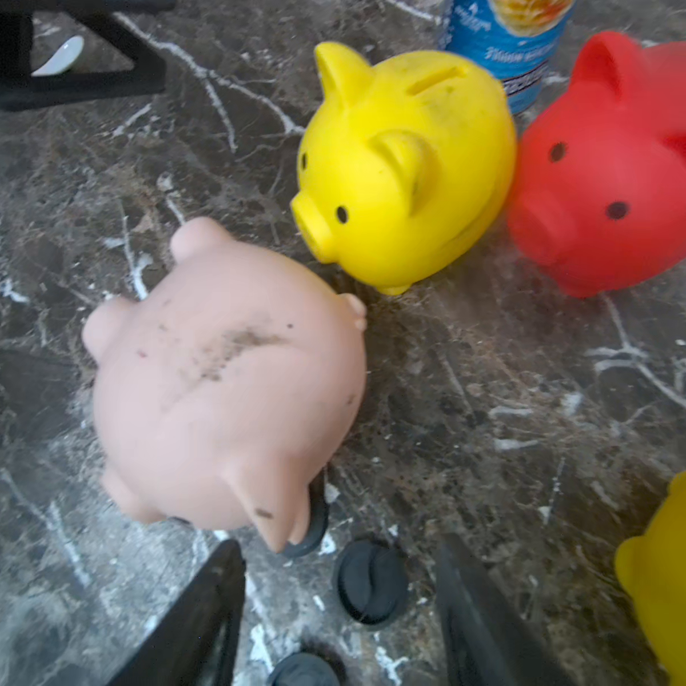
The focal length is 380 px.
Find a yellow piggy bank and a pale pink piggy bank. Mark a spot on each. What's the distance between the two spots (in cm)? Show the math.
Yellow piggy bank: at (406, 151), depth ≈ 14.5 cm
Pale pink piggy bank: at (231, 377), depth ≈ 13.2 cm
Gap in the image plane ≈ 10.0 cm
Depth gap = 14.5 − 13.2 = 1.3 cm
Total distance = √(gap in the image plane² + depth gap²) = √(10.0² + 1.3²) = 10.1 cm
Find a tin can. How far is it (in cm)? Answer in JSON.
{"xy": [506, 34], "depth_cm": 23.9}
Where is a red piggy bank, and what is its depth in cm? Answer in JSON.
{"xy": [643, 163], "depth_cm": 15.9}
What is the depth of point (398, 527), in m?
0.199
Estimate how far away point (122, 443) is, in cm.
13.6
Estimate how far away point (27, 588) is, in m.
0.198
